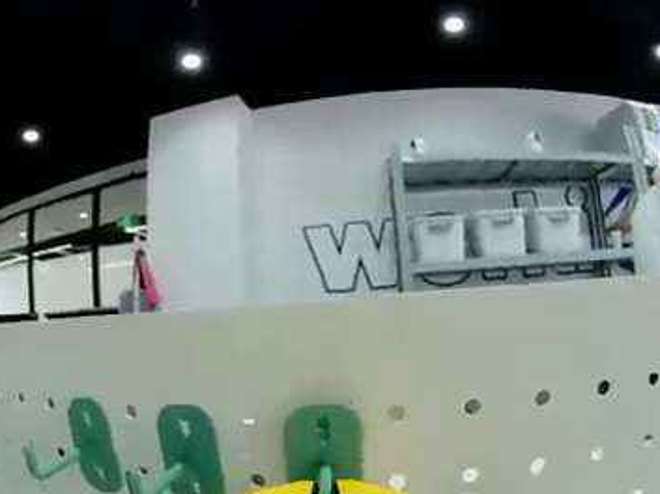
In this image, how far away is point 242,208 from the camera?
2.503m

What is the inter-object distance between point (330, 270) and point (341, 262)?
0.289 feet

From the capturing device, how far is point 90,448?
0.135 m

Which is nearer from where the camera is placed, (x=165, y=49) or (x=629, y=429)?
(x=629, y=429)

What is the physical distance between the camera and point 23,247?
3534mm

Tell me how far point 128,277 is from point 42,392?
3556mm

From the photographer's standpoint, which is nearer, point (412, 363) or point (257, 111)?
point (412, 363)

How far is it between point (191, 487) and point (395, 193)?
1.889 meters

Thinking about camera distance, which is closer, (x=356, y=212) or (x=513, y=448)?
(x=513, y=448)

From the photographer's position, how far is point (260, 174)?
2720 mm

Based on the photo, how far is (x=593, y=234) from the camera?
235.5 cm

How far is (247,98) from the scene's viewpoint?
9.091 ft

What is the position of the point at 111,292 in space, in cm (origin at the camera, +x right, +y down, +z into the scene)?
(-204.2, 37.6, 328.1)

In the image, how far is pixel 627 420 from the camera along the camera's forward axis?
0.352 feet

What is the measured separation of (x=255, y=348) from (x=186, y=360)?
28 mm

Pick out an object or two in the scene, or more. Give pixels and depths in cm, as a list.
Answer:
- upright pegboard [619,435]: 10.7 cm
- green hook [324,444]: 12.2 cm

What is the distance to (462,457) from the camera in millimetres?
115

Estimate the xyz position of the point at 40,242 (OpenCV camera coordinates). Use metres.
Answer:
(-3.165, -0.162, 3.504)
